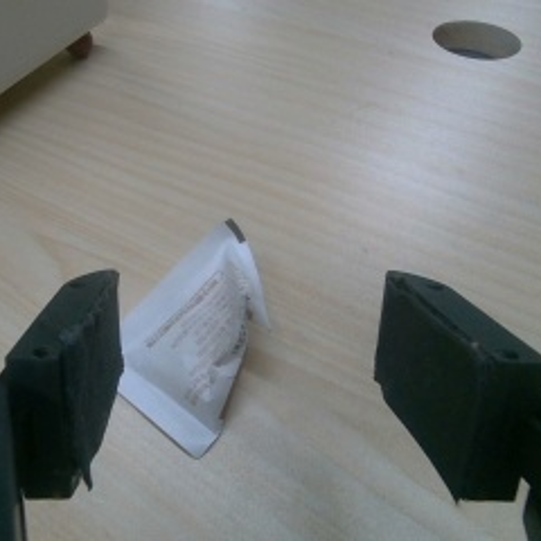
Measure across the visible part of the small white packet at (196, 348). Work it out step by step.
Real size ~ 5.7 cm
Opposite edges: (143, 410), (259, 278)
Size in pixels = sqrt((259 - 143)**2 + (410 - 278)**2) = 176 px
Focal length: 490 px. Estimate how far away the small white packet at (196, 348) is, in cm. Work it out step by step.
Depth = focal length * real size / size in pixels = 490 * 5.7 / 176 = 15.9 cm
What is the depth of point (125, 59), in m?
0.290
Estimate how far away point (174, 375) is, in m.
0.153
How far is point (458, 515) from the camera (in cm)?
13.1
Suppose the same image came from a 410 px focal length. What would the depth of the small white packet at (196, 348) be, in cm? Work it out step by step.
Depth = focal length * real size / size in pixels = 410 * 5.7 / 176 = 13.3 cm
